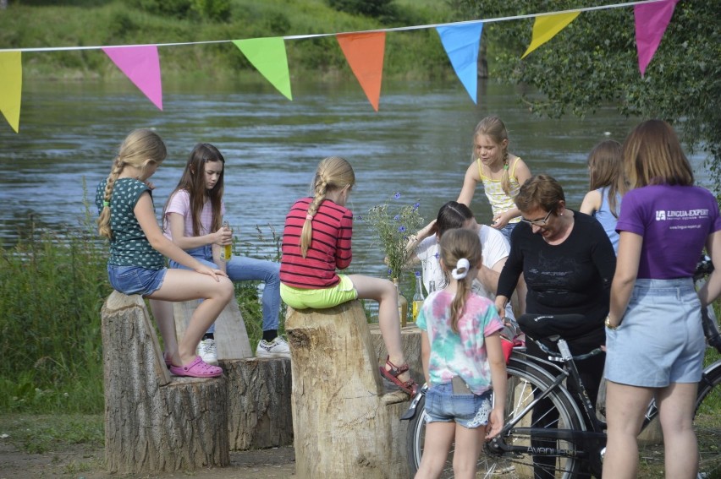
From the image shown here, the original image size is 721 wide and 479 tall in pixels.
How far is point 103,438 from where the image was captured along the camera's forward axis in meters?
11.2

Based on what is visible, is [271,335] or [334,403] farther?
[271,335]

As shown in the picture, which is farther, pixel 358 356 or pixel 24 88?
pixel 24 88

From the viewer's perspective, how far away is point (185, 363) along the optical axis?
9.90m

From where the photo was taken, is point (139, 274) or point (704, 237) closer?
point (704, 237)

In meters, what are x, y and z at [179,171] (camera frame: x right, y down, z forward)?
(-3.54, -1.34, 37.96)

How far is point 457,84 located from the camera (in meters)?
79.0

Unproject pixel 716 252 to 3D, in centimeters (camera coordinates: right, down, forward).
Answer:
(134, 5, 731)

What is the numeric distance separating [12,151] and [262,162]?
6135 millimetres

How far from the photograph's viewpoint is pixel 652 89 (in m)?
19.9

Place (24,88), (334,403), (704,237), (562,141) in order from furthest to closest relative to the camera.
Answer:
(24,88)
(562,141)
(334,403)
(704,237)

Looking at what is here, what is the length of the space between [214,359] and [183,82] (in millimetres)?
69758

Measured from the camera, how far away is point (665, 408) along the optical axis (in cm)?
730

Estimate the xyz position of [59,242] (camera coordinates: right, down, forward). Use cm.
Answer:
(-288, 3, 1858)

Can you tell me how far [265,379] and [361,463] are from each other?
1.99 meters

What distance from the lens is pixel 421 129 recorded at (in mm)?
49272

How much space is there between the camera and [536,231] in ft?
27.1

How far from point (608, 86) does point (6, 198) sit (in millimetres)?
14130

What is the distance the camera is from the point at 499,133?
36.9 ft

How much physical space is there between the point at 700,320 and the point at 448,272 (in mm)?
1028

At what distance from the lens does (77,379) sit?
14.2m

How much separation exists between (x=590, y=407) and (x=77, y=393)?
608 cm

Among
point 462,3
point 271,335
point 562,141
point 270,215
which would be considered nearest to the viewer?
point 271,335
